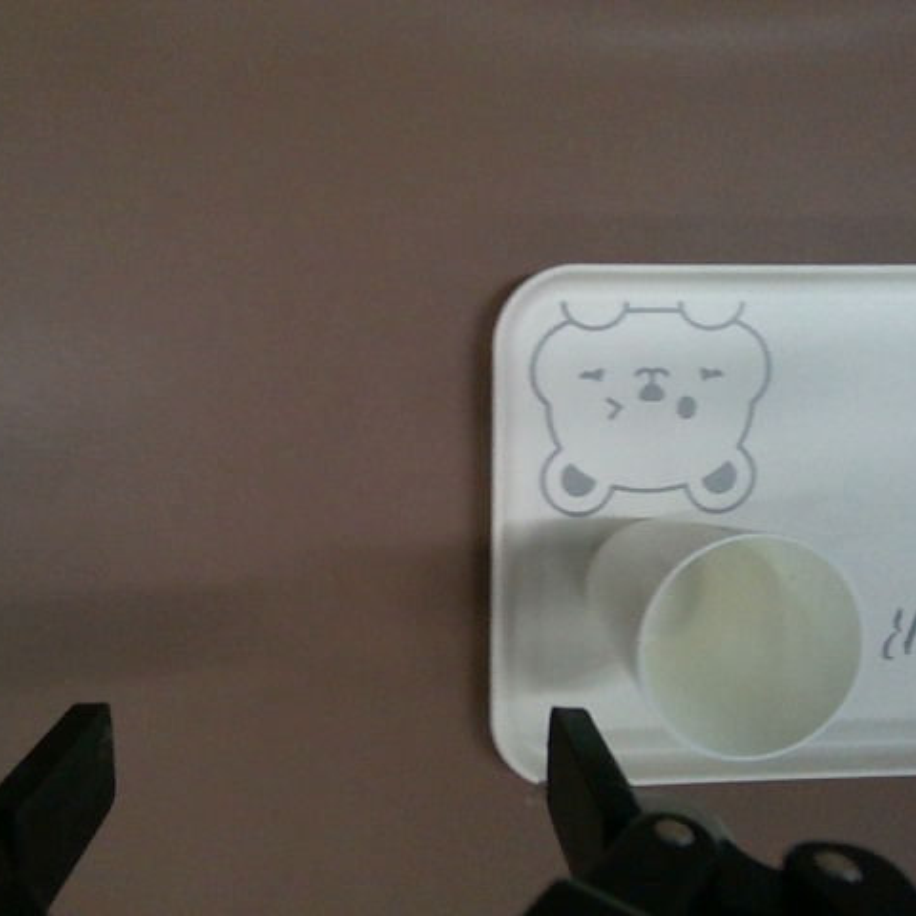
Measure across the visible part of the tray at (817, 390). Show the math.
Real size: about 22.5 cm
Edge pixels: (735, 266), (735, 779)
Apparent size = 779 - 266 = 513 px
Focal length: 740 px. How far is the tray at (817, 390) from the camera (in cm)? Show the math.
Distance = focal length * real size / apparent size = 740 * 22.5 / 513 = 32.5 cm
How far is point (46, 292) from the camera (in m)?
0.300
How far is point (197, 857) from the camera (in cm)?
32.6
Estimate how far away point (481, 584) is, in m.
0.320
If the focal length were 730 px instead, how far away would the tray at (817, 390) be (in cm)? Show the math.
Distance = focal length * real size / apparent size = 730 * 22.5 / 513 = 32.0 cm
